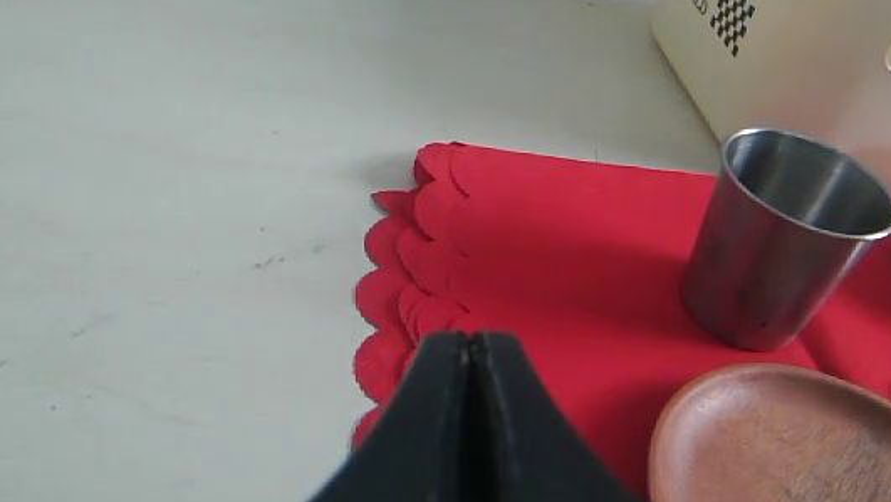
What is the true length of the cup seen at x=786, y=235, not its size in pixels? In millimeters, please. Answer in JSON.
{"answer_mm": 97}
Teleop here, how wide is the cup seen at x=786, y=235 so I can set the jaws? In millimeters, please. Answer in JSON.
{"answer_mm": 67}
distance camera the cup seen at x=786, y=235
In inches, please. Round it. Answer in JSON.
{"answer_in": 13}
